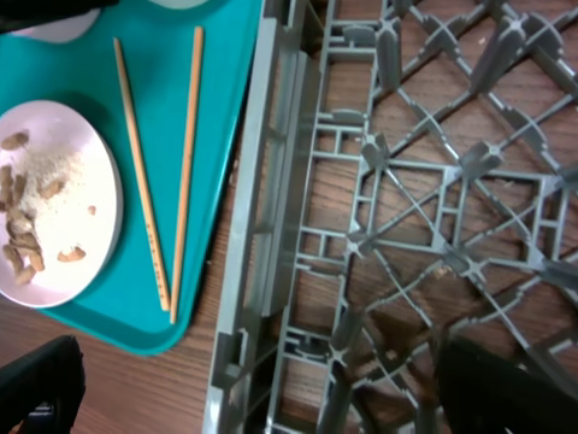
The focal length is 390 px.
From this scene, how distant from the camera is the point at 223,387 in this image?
0.201 meters

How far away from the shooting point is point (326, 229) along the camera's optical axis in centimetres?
26.9

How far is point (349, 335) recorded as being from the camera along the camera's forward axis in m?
0.202

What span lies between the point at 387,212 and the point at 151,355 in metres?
0.228

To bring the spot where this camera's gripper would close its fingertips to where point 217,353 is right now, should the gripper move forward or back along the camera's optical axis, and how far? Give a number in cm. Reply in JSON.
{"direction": "forward", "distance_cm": 10.7}

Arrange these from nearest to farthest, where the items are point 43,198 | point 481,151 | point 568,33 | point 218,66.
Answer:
point 481,151
point 568,33
point 218,66
point 43,198

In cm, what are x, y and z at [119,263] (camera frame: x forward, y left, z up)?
(33.3, 14.9, -4.1)

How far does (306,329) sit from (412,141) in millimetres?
147

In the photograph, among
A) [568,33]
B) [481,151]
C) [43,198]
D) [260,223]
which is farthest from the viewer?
[43,198]

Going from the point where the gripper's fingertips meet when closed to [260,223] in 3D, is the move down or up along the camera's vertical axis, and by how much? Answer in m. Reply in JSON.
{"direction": "up", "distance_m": 0.031}

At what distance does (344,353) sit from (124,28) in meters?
0.323

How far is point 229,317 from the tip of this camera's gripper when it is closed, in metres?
0.106

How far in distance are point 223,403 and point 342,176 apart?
0.538 feet

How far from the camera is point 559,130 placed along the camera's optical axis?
0.805ft

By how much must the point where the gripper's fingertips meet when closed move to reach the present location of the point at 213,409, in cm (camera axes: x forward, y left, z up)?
(10.5, 3.2, -6.5)

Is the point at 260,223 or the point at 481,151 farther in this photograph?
the point at 260,223

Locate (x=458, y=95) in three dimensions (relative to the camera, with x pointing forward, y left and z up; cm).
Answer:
(26.0, -10.9, 7.8)

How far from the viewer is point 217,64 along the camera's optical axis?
30.8 cm

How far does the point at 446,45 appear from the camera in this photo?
24.3 centimetres

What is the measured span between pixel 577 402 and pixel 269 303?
18.0cm

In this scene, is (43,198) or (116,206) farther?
(43,198)

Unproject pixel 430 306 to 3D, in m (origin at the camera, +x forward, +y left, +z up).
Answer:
(0.264, -0.093, -0.059)

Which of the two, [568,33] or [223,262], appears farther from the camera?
[223,262]

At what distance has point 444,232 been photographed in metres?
0.254

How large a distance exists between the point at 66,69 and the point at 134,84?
82mm

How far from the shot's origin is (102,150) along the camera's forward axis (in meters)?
0.319

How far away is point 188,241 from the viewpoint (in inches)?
12.36
